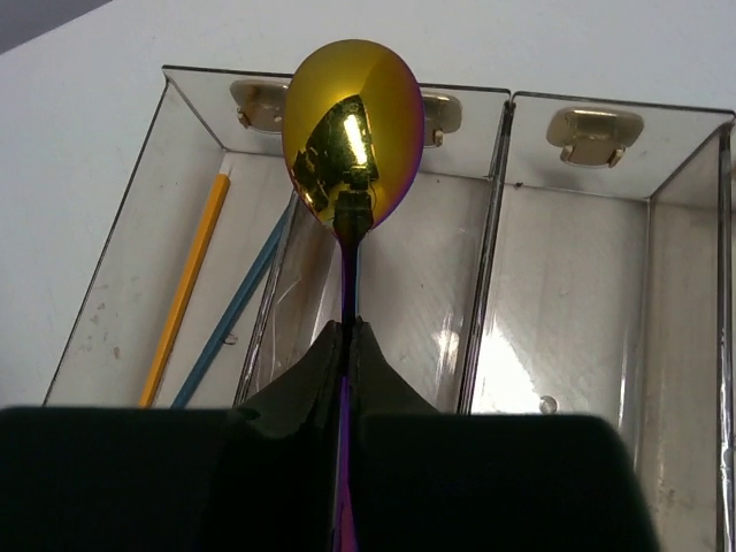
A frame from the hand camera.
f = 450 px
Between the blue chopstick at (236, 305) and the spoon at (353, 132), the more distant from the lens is the blue chopstick.
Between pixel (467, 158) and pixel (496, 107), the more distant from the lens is pixel (467, 158).
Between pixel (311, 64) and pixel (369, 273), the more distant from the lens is pixel (369, 273).
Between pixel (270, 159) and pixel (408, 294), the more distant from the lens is pixel (270, 159).
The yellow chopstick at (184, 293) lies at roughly 23.7 centimeters from the camera.
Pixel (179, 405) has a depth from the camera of 22.4 centimeters.
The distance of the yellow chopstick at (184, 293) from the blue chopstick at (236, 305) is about 3.0 centimeters.
